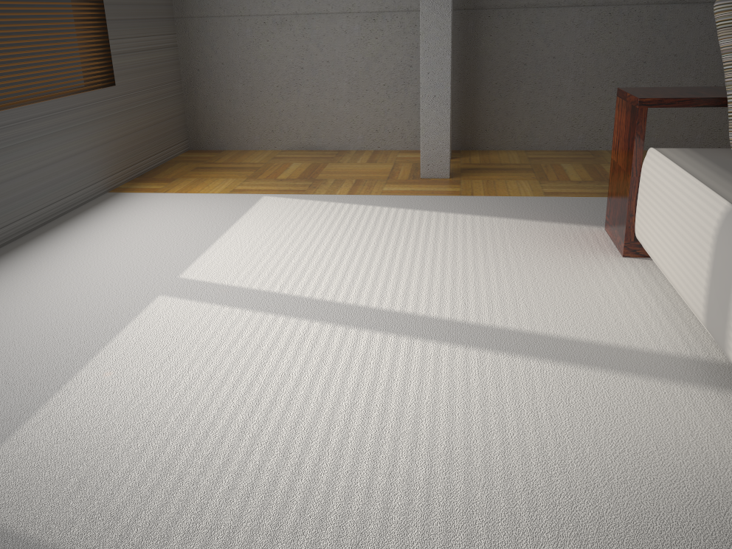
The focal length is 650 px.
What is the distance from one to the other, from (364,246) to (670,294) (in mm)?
1373

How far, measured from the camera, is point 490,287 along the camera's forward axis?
2.70 meters

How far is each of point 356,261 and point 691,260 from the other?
55.5 inches

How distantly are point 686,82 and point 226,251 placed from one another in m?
3.76

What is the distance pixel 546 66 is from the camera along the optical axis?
4.92 meters

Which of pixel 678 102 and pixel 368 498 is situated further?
pixel 678 102

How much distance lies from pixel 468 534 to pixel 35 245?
2.78 metres

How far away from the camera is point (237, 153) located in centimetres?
537

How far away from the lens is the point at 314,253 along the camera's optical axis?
3128 mm

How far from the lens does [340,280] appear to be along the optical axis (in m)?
2.82

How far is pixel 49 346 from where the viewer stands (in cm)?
233

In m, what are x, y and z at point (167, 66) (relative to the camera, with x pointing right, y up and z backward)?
(-1.58, 1.65, -5.09)

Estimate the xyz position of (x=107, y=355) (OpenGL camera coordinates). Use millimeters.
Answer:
(-886, -275, -2262)

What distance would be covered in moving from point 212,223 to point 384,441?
2171mm

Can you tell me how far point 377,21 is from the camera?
4.96 meters

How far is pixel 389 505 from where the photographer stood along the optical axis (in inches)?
61.5

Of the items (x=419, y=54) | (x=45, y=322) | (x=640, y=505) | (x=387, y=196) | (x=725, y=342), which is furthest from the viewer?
(x=419, y=54)

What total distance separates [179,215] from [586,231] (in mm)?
2251

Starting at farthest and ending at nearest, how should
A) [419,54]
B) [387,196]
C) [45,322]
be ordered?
[419,54] > [387,196] > [45,322]

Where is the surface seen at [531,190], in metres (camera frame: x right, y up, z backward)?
(1.04, 0.53, -4.07)

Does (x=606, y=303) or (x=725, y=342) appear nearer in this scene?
(x=725, y=342)

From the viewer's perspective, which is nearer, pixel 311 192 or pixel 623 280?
pixel 623 280

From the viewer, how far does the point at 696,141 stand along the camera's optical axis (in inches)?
196
